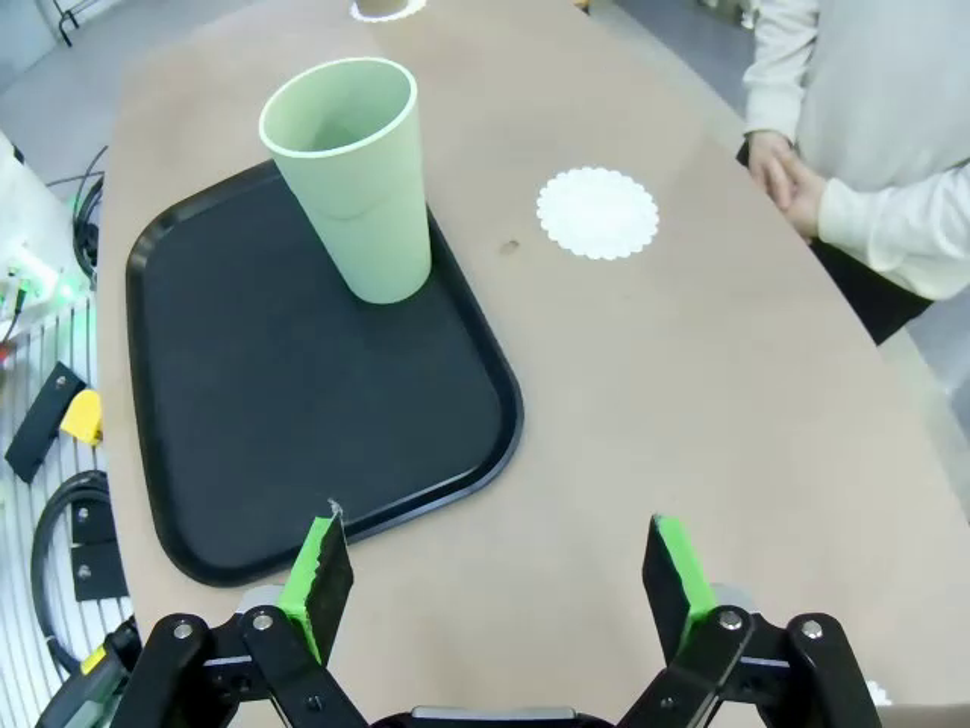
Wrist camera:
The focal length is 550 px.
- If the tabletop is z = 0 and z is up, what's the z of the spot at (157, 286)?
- ~0.000 meters
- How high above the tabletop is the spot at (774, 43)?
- ~0.039 meters
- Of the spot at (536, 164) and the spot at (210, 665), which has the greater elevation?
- the spot at (210, 665)
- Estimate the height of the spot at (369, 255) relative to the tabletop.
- ~0.068 meters
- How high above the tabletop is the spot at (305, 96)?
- ~0.150 meters
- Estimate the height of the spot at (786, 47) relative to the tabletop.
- ~0.040 meters
